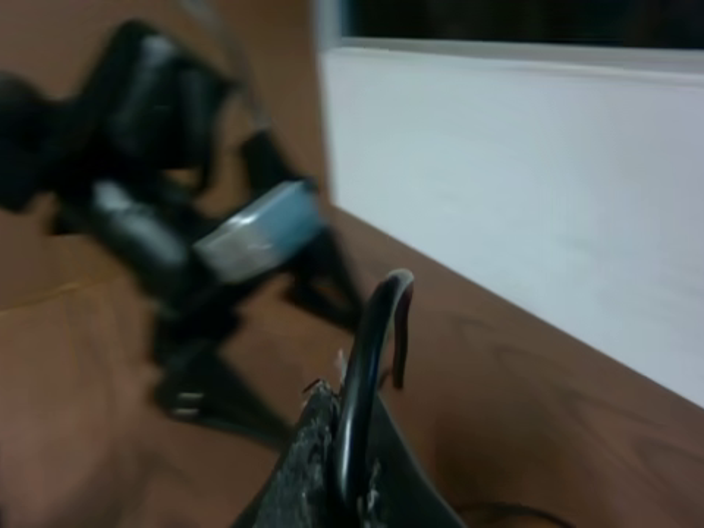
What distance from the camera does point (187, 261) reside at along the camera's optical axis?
0.833 ft

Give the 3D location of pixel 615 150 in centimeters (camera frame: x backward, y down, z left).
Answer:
(-55.8, -13.2, -30.6)

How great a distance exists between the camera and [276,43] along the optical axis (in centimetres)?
94.4

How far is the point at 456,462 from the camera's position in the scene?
528 mm

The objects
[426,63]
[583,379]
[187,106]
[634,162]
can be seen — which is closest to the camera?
[187,106]

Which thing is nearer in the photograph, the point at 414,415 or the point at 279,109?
the point at 414,415

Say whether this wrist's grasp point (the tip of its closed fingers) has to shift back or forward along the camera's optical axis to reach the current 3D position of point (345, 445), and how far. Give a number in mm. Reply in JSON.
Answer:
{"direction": "back", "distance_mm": 20}

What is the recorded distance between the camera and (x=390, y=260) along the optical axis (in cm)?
92.4

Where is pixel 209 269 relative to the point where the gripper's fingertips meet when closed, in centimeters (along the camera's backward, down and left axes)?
(-15.5, -3.2, 7.3)

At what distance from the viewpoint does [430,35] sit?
0.834 metres

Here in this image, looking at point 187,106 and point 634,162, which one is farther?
point 634,162

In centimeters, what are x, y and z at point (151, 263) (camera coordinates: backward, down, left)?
(-25.5, 0.0, 10.9)

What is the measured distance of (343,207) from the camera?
114.5 cm

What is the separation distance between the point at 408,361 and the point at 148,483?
1.178ft

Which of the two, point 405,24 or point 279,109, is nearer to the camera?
point 405,24

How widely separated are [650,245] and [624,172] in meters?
0.091

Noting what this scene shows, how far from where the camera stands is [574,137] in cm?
59.4

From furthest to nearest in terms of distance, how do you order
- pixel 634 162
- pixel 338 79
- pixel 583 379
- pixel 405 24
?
1. pixel 338 79
2. pixel 405 24
3. pixel 583 379
4. pixel 634 162

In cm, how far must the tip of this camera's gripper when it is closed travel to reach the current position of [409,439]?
50.0

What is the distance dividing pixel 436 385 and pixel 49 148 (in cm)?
52.1

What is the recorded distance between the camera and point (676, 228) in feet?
1.738

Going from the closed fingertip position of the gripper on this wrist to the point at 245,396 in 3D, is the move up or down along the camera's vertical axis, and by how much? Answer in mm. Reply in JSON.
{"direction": "down", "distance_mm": 30}

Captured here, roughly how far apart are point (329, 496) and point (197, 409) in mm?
198

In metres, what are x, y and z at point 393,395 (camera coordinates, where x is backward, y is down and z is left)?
(-0.621, 0.170, -0.054)

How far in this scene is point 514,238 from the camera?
28.68 inches

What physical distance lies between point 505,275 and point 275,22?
653 millimetres

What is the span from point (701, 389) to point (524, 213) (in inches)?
11.89
